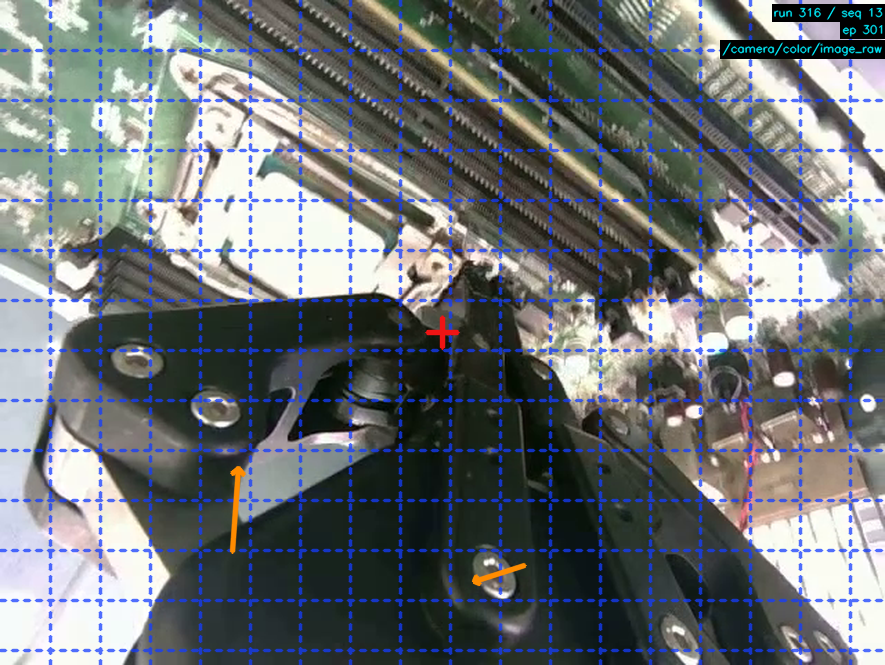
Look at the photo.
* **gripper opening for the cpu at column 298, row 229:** 46 mm
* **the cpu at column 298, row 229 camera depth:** 160 mm
